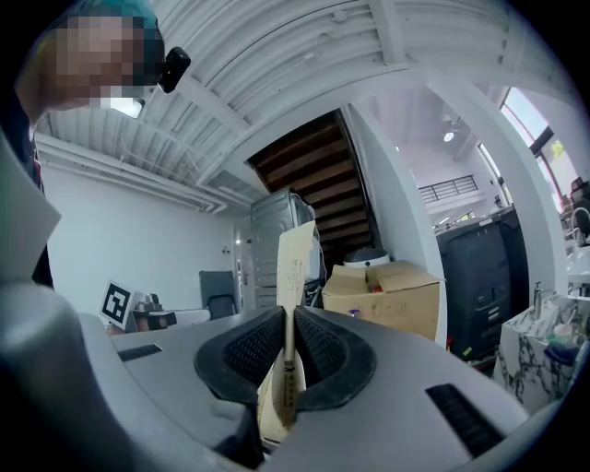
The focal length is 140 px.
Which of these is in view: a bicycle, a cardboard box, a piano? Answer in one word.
Box
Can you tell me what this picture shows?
A gripper with black textured fingers holds a thin beige item in a white-walled room, with a person leaning in at the upper left and an open box behind.
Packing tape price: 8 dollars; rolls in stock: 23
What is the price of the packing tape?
The packing tape costs 8 dollars.
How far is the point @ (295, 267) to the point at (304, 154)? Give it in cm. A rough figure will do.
~189 cm
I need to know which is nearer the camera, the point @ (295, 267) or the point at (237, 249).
the point @ (295, 267)
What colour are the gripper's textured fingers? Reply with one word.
Black
